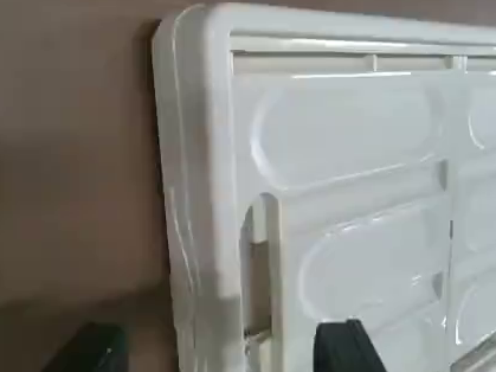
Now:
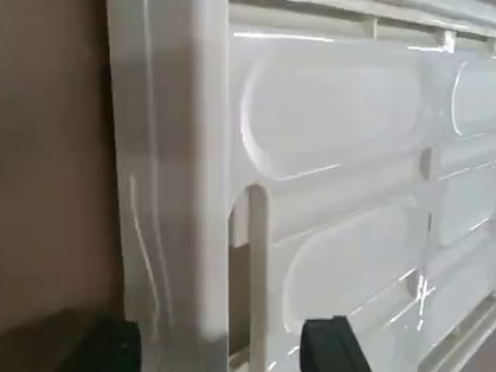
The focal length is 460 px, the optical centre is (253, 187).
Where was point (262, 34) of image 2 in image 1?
[267, 78]
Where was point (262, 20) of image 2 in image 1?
[267, 67]
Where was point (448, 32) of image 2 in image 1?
[456, 58]
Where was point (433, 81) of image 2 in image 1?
[445, 100]
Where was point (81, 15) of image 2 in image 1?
[135, 73]
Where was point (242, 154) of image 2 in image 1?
[254, 170]
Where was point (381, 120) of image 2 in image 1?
[389, 138]
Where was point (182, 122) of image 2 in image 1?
[202, 148]
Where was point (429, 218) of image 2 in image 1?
[451, 225]
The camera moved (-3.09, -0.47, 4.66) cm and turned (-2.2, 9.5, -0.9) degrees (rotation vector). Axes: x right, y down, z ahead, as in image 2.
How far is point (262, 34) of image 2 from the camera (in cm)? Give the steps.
Match in image 1: (267, 78)
Lens distortion: small
Corrected for the turn = (267, 78) rotated by (2.2, -9.5, 0.9) degrees = (192, 58)
Parallax in x = 192 − 262 = -70 px
Pixels from centre = 192 − 253 = -61 px
Depth = (focal length × move right − pixels from centre × move ahead) / parallax = (460 × (-3.09) − (-61) × 4.66) / (-70) = (-1421.4 − (-284.26)) / (-70) = -1137.14 / (-70) = 16.2 cm
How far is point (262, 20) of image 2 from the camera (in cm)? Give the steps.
Match in image 1: (267, 67)
Lens distortion: small
Corrected for the turn = (267, 67) rotated by (2.2, -9.5, 0.9) degrees = (192, 46)
Parallax in x = 192 − 262 = -70 px
Pixels from centre = 192 − 253 = -61 px
Depth = (focal length × move right − pixels from centre × move ahead) / parallax = (460 × (-3.09) − (-61) × 4.66) / (-70) = (-1421.4 − (-284.26)) / (-70) = -1137.14 / (-70) = 16.2 cm
